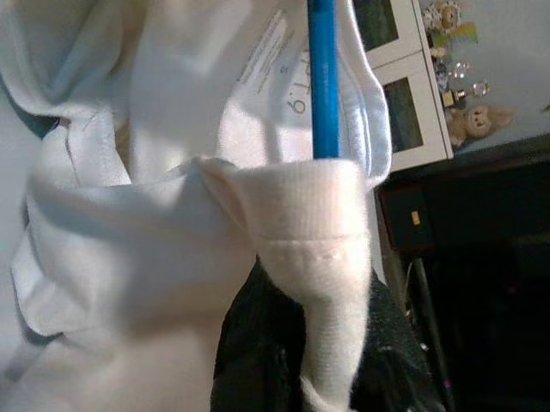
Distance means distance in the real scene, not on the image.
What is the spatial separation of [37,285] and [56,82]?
0.10 metres

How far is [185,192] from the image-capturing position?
0.337 ft

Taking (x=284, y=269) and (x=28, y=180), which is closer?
(x=284, y=269)

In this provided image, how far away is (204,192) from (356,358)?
61mm

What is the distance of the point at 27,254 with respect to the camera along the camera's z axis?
0.451 ft

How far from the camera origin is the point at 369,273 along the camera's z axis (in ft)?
0.21

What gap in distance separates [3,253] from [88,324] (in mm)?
46

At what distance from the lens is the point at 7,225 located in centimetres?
14.1

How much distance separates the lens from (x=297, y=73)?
0.13m

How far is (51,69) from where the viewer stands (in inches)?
6.68

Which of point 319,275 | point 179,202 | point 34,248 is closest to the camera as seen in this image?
point 319,275

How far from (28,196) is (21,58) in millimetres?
66

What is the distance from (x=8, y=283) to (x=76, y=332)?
0.04m

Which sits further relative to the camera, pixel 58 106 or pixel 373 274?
pixel 58 106

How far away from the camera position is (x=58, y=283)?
0.13m

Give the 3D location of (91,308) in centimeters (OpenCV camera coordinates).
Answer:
(-6.8, 4.0, 12.9)

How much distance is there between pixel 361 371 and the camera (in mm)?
58

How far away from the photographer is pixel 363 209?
62 millimetres

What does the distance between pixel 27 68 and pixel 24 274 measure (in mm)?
95

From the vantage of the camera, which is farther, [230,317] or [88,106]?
[88,106]

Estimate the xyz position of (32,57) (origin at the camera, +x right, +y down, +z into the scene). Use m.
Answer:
(-0.114, -0.068, 0.162)

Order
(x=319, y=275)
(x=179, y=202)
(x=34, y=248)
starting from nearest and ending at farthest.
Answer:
1. (x=319, y=275)
2. (x=179, y=202)
3. (x=34, y=248)

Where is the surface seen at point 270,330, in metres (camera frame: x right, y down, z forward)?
(-0.001, 0.023, 0.061)
